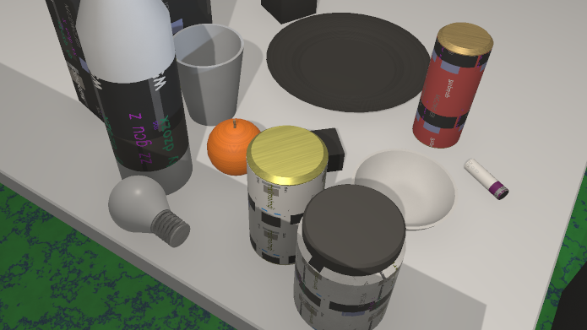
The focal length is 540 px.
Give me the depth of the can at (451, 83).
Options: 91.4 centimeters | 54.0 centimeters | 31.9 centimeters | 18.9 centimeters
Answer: 54.0 centimeters
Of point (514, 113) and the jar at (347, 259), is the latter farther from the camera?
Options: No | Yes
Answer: No
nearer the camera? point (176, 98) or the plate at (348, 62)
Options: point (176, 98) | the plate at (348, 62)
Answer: point (176, 98)
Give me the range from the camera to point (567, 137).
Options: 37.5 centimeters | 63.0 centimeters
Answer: 63.0 centimeters
